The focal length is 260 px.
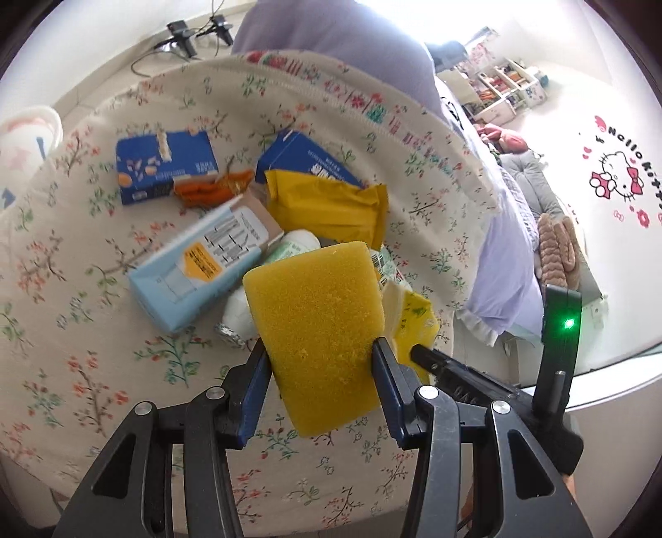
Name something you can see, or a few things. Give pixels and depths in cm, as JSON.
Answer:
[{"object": "yellow sponge", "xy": [319, 331], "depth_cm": 10.4}]

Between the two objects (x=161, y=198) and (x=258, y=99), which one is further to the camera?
(x=258, y=99)

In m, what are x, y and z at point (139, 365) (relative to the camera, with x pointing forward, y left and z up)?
(0.144, 0.136, -0.064)

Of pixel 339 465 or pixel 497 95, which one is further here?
pixel 497 95

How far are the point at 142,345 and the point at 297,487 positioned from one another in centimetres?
18.5

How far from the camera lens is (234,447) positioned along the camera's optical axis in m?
0.06

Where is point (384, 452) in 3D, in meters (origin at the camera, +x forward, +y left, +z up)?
(0.247, -0.072, -0.208)

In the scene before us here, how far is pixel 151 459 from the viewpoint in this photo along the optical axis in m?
0.04

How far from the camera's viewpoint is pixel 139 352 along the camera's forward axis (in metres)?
0.15

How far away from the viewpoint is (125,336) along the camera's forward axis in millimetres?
143

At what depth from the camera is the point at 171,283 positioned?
0.15 meters

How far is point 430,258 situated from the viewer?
0.34 m

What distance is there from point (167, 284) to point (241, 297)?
0.191ft

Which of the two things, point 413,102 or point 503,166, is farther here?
point 503,166

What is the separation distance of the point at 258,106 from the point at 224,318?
22.2 centimetres

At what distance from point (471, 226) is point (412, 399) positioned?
40.0cm

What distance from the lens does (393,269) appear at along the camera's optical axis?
31.4cm

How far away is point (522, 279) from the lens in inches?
24.61
